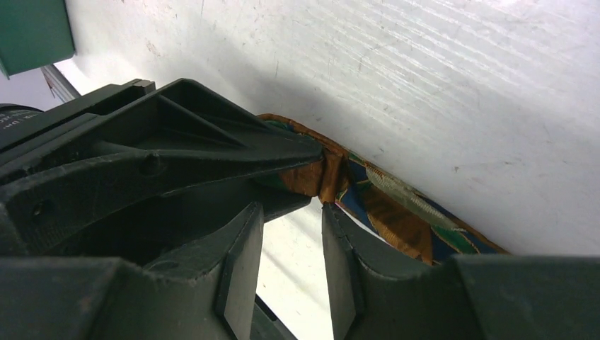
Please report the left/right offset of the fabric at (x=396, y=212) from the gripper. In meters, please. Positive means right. +0.050
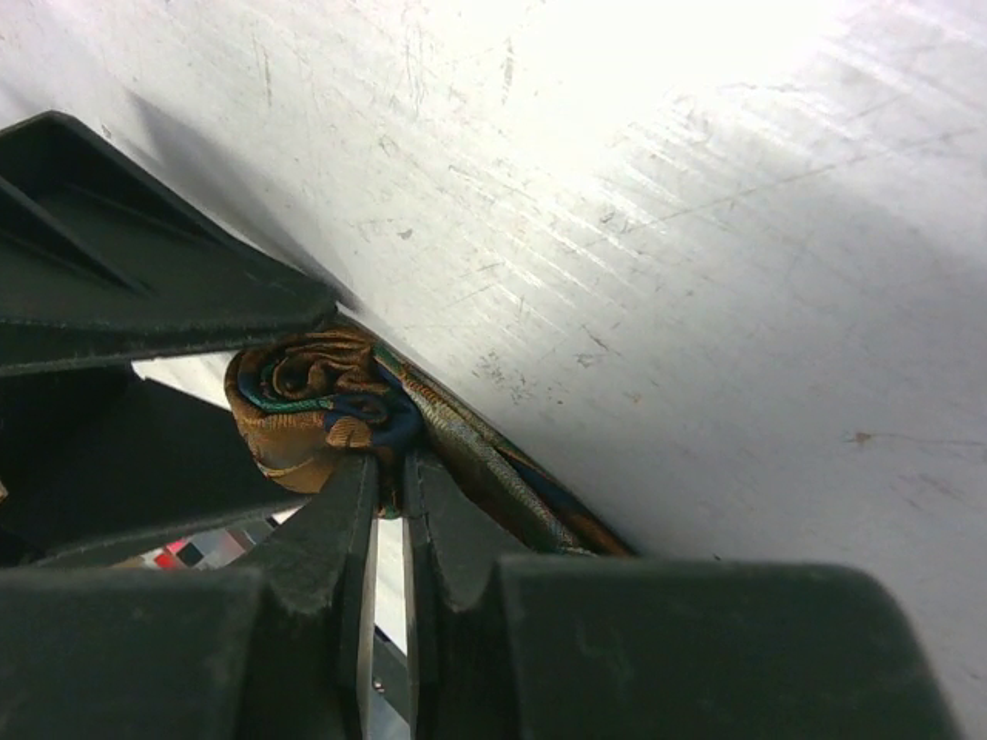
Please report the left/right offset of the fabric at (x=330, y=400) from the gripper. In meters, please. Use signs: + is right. -0.012
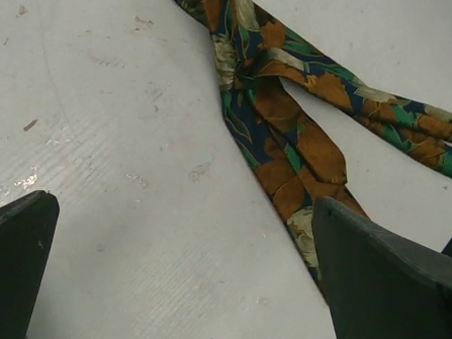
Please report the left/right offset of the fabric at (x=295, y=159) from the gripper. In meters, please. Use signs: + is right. +0.091
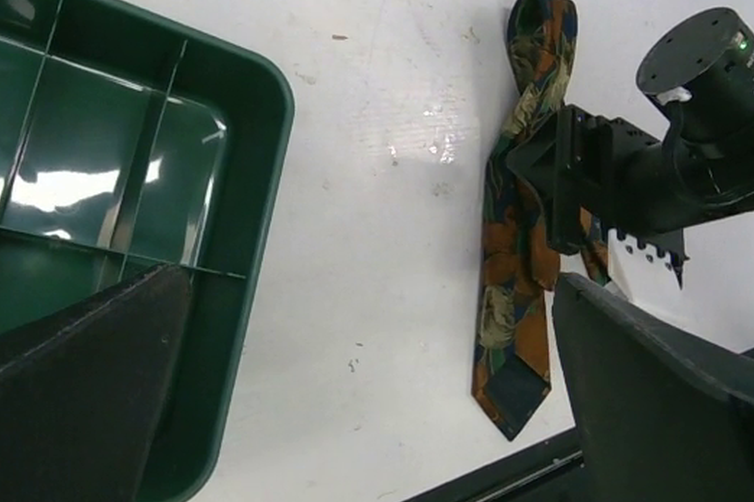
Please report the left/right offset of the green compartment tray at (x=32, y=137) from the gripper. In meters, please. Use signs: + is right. -0.198
